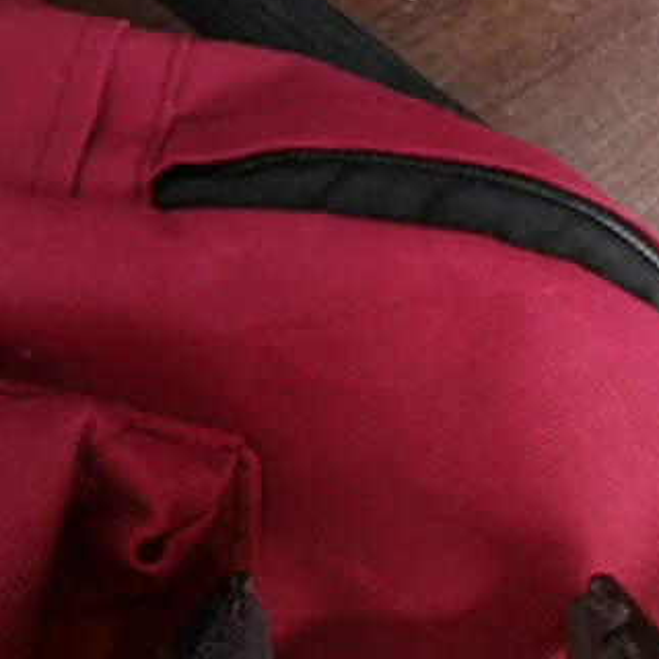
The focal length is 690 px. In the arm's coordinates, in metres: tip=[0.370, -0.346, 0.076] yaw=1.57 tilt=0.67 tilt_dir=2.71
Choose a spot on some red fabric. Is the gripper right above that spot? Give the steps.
Red fabric: at (353, 355)
Going straight down, the gripper lands at: (413, 606)
Gap right in the picture ~ -0.012 m
Gap up in the picture ~ 0.038 m
Picture right, in the arm's axes = (cos(yaw), sin(yaw)) = (cos(1.57), sin(1.57)) = (0.001, 1.000)
Picture up, in the arm's axes = (-sin(yaw), cos(yaw)) = (-1.000, 0.001)
Move = gap right * picture right + gap up * picture up = -0.012 * (0.001, 1.000) + 0.038 * (-1.000, 0.001) = (-0.038, -0.012) m
New position = tip + move = (0.370, -0.346) + (-0.038, -0.012) = (0.332, -0.358) m
Length of the move = sqrt((-0.038)**2 + (-0.012)**2) = 0.040 m
Lined up (within 0.02 m)? 0.040 >= 0.02, so no
